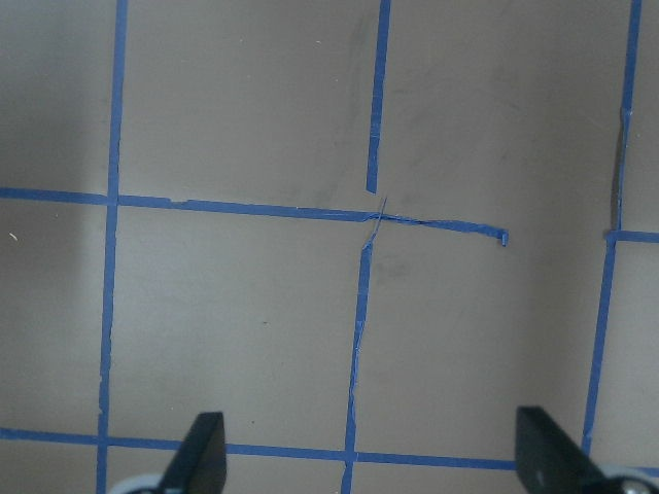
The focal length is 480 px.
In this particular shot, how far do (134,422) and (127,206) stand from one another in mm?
212

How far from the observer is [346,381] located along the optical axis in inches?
18.46

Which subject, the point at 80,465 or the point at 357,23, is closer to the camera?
the point at 357,23

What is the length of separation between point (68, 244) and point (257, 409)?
0.791 feet

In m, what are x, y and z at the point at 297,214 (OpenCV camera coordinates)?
(-0.032, -0.033, 0.454)

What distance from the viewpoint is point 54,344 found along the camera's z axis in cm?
46.1

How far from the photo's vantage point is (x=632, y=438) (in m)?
0.478

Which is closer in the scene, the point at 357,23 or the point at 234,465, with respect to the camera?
the point at 357,23

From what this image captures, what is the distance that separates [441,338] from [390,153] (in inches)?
7.27

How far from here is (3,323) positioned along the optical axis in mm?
459

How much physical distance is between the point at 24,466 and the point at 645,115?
693 millimetres

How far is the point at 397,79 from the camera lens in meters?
0.445

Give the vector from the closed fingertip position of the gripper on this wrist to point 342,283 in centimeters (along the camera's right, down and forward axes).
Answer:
(-0.1, -2.4, 30.0)

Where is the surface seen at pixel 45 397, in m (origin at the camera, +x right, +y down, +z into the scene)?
(-0.279, 0.146, 0.466)

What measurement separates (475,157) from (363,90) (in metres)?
0.123

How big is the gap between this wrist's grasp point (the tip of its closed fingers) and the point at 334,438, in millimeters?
339

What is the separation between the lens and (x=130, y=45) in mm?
439

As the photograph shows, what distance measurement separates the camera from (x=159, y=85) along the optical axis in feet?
1.452

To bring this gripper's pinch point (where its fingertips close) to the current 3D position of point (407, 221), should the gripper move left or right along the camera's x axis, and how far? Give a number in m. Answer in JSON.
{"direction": "right", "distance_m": 0.061}

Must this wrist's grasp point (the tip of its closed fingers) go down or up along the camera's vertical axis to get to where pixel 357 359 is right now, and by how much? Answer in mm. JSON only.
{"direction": "down", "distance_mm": 51}

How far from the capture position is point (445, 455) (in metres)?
0.477

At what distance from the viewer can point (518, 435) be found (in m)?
0.144

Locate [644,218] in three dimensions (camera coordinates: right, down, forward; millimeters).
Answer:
(302, -29, 459)

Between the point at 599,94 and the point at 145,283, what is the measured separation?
46.6 cm
